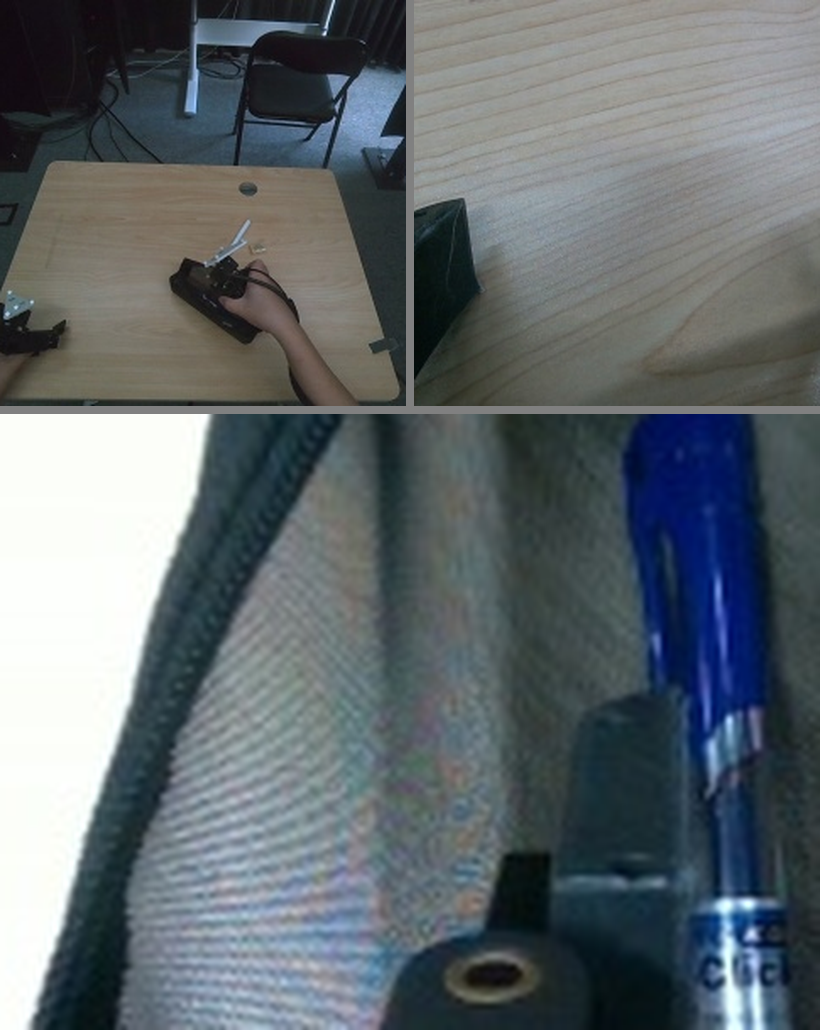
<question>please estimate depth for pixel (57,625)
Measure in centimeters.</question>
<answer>It's 17.6 cm away.</answer>
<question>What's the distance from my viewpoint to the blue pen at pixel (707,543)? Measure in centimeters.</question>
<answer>Close to 13.5 cm.</answer>
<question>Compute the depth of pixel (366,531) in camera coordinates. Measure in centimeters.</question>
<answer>Pixel (366,531) sits about 16.2 cm away.</answer>
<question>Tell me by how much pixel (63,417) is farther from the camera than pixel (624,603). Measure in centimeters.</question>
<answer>It's 2.8 cm deeper.</answer>
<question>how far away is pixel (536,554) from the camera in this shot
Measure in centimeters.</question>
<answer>It's 15.9 cm away.</answer>
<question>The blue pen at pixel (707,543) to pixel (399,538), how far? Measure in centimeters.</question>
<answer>It comes to 4.4 cm.</answer>
